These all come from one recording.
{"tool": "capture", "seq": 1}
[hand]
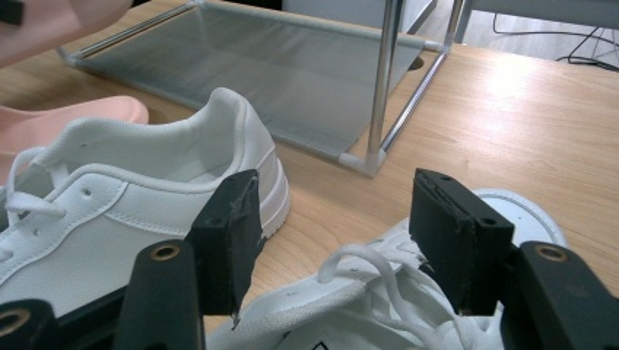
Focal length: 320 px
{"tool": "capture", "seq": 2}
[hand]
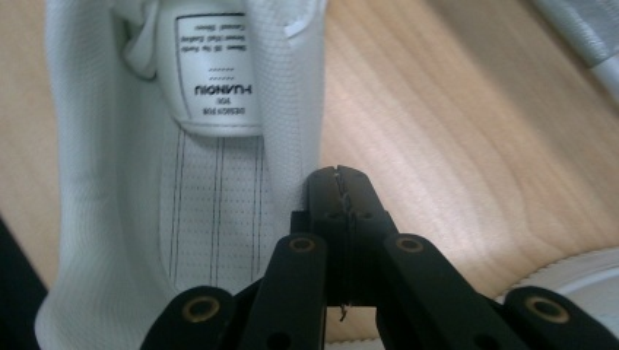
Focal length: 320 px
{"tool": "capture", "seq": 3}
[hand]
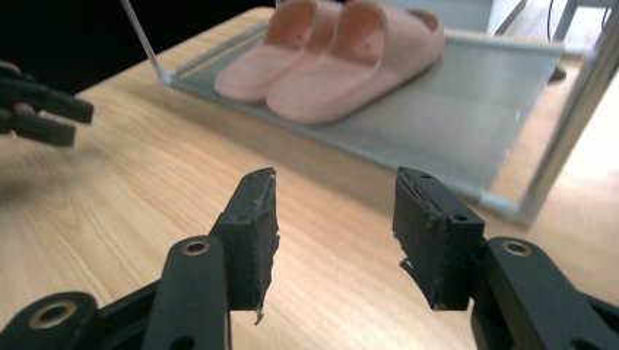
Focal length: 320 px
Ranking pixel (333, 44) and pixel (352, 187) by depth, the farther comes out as pixel (333, 44).
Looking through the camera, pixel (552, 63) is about 13.6 inches away.
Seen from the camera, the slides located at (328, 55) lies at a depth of 14.8 inches.
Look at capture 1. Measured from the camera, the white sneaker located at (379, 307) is 4.9 inches away.
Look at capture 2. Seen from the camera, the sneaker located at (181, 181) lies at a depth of 6.7 inches.
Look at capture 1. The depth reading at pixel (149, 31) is 20.7 inches.
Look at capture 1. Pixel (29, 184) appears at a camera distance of 6.9 inches.
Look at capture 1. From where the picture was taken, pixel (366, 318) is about 5.1 inches away.
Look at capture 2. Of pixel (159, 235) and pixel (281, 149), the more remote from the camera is pixel (159, 235).
